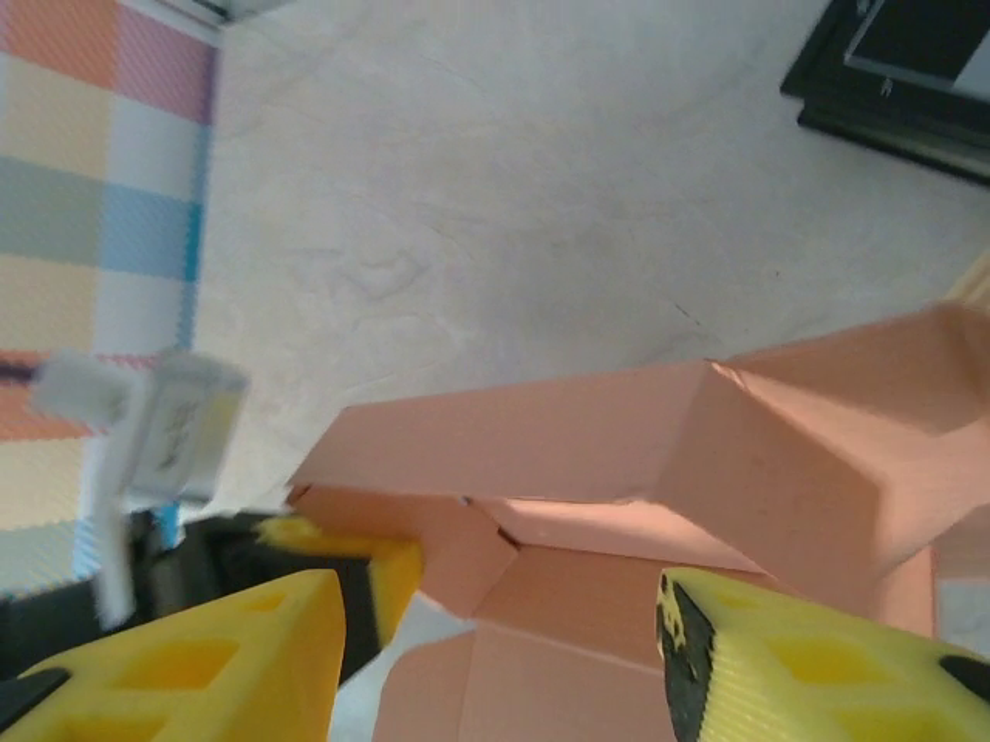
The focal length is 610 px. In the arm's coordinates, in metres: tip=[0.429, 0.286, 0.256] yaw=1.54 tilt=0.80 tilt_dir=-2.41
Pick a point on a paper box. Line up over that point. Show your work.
Paper box: pixel (806, 467)
Spot straight below the gripper: (788, 478)
Gap right in the picture ≈ 0.032 m
Gap up in the picture ≈ 0.017 m
Picture right, in the arm's axes = (cos(yaw), sin(yaw)) = (cos(1.54), sin(1.54)) = (0.031, 1.000)
Picture up, in the arm's axes = (-sin(yaw), cos(yaw)) = (-1.000, 0.031)
Move = gap right × picture right + gap up × picture up = 0.032 × (0.031, 1.000) + 0.017 × (-1.000, 0.031) = (-0.016, 0.033) m
New position = tip + move = (0.429, 0.286) + (-0.016, 0.033) = (0.413, 0.319) m
Length of the move = √((-0.016)² + 0.033²) = 0.037 m
Lined up to begin with (within 0.02 m)? 0.037 ≥ 0.02, so no
